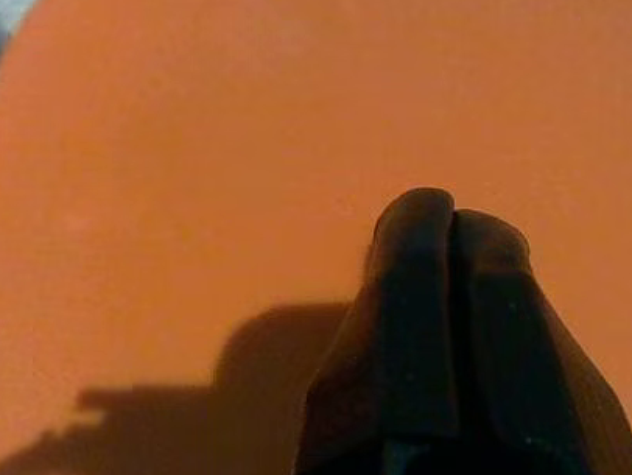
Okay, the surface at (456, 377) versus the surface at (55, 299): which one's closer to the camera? the surface at (456, 377)
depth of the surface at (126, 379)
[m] 0.110 meters
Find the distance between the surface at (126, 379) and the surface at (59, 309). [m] 0.021 meters
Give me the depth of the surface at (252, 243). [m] 0.118 meters
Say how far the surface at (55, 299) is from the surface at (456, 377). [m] 0.085 meters
